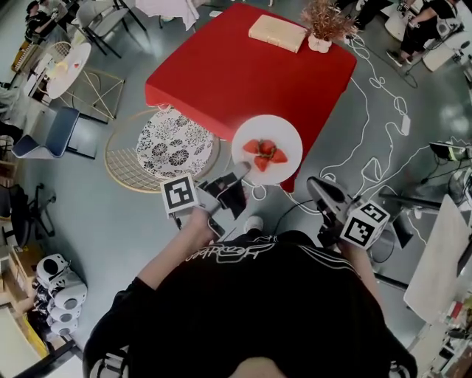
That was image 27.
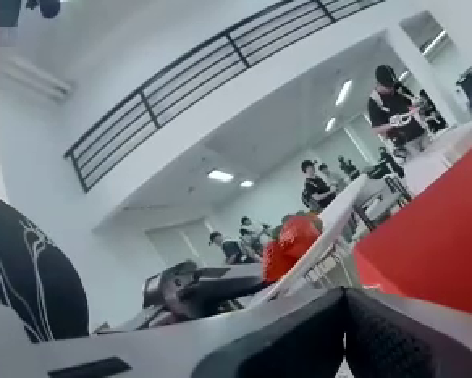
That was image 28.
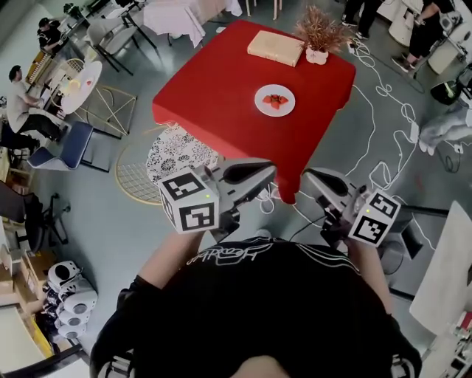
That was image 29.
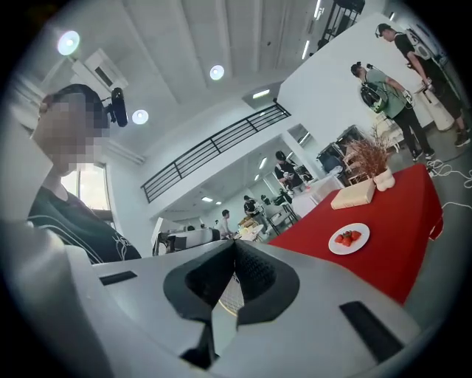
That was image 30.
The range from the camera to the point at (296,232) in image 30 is 0.6 m.
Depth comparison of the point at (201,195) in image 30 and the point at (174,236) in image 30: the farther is the point at (201,195) in image 30.
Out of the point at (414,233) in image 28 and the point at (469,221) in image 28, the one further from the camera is the point at (414,233) in image 28.
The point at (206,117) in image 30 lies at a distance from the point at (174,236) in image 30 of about 4.6 m.
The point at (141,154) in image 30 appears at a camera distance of 3.6 m.
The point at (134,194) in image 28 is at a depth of 3.6 m.
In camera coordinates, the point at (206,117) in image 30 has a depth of 3.7 m.
